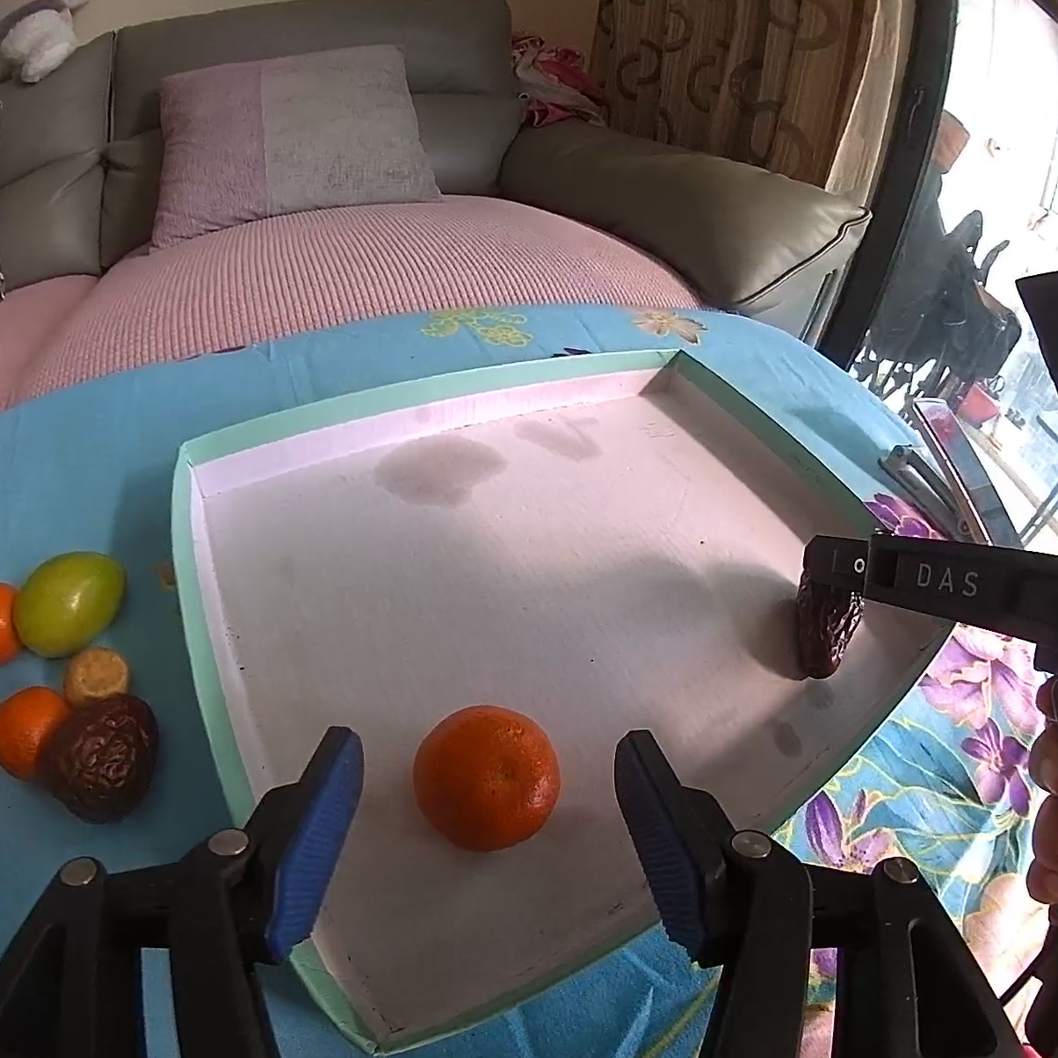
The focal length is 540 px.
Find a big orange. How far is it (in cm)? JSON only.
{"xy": [486, 779], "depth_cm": 12.4}
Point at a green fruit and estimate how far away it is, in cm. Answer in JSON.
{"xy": [71, 597], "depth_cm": 15.5}
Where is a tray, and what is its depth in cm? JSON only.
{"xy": [569, 541], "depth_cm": 21.8}
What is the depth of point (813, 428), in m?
0.313
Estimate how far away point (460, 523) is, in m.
0.219
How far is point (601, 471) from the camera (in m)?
0.251
